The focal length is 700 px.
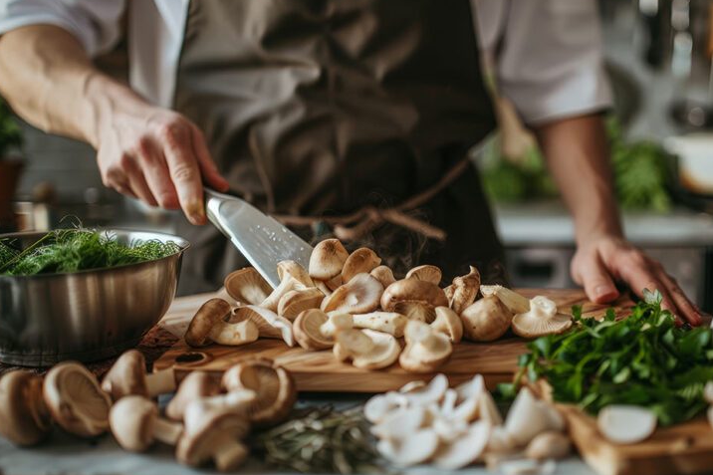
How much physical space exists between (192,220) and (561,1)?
115cm

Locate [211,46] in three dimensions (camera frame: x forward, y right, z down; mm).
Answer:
(1487, -307, -405)

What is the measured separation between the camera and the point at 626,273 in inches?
48.5

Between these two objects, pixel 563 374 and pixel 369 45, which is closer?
pixel 563 374

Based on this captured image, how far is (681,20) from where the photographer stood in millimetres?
3030

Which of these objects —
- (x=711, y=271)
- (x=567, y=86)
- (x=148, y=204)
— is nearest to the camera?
(x=148, y=204)

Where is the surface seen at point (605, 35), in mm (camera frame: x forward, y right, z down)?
(3141, 1117, -905)

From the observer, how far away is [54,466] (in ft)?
2.35

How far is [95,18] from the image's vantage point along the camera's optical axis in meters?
1.55

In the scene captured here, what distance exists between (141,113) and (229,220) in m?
0.25

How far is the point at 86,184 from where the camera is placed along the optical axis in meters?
3.10

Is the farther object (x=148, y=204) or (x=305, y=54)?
(x=305, y=54)

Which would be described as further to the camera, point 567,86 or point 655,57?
point 655,57

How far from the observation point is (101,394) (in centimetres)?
77

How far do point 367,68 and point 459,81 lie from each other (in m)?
0.23

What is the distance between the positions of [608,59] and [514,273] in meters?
1.27

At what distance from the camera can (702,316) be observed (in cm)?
112

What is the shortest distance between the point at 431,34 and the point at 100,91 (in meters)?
0.70

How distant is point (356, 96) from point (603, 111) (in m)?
0.67

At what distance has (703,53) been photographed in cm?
313

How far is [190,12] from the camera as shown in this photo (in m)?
1.47

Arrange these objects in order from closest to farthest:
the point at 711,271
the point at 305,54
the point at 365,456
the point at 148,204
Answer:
1. the point at 365,456
2. the point at 148,204
3. the point at 305,54
4. the point at 711,271

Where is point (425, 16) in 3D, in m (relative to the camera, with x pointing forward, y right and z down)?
(1.51, 0.15, -0.48)
